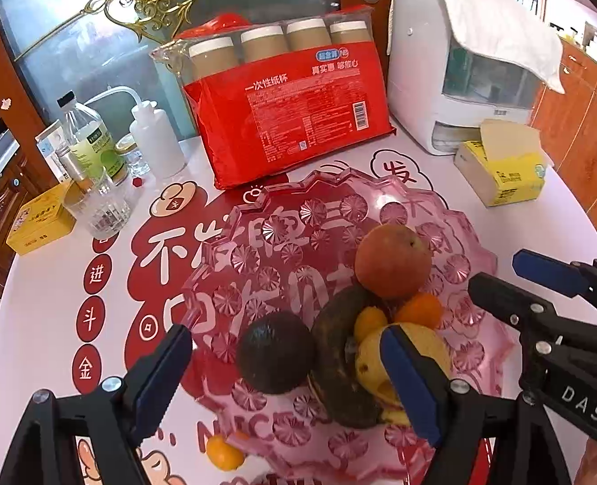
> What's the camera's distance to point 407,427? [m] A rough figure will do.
About 0.16 m from the camera.
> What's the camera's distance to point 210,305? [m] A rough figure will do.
About 0.21 m from the camera.
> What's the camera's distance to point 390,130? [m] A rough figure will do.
About 0.40 m from the camera.
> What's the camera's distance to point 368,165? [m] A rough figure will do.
About 0.38 m from the camera.
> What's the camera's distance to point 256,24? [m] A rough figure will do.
About 0.27 m from the camera.
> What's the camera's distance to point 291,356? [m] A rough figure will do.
About 0.17 m from the camera.
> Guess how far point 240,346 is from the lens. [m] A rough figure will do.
That's 0.18 m.
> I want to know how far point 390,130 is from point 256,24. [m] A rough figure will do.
0.26 m or so.
